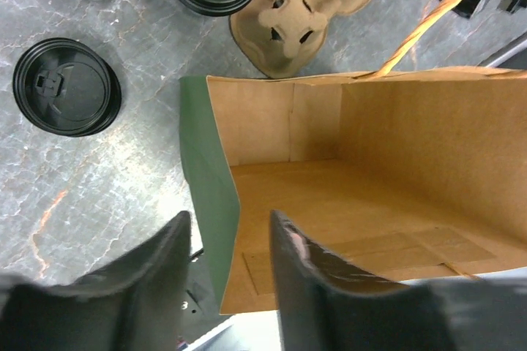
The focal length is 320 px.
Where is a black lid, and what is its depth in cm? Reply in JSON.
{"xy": [65, 80], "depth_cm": 31.3}
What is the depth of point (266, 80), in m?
0.385
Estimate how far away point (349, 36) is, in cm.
39.8
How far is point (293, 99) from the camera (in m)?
0.403
